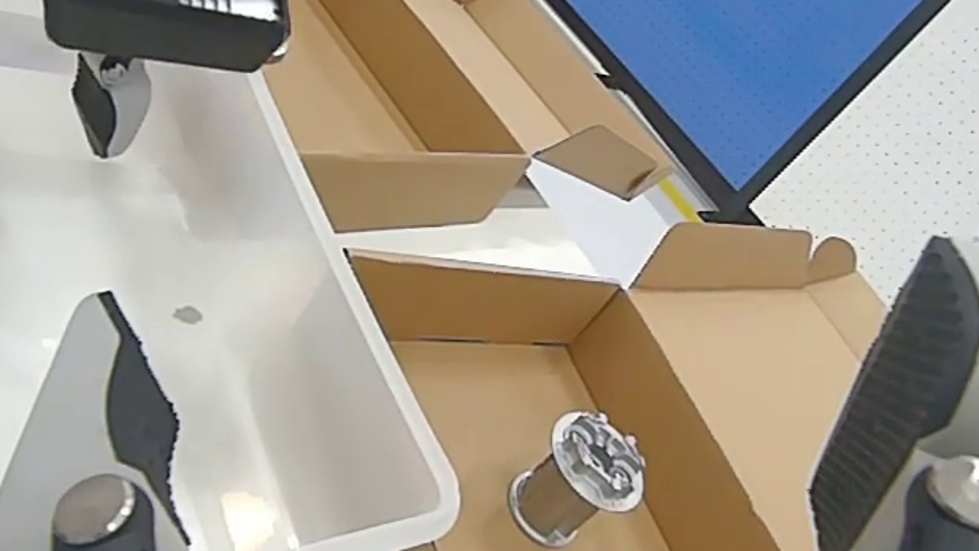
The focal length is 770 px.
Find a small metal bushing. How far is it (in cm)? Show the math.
Location: (594, 472)
Endpoints: (538, 544), (620, 432)
Size in pixels = √((620 - 538)² + (544 - 432)²) = 139 px
Actual size ≈ 6.8 cm
Depth = focal length · actual size / size in pixels = 770 · 6.8 / 139 = 37.7 cm
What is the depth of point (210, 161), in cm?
40.8
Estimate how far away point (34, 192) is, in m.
0.363
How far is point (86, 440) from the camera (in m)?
0.086
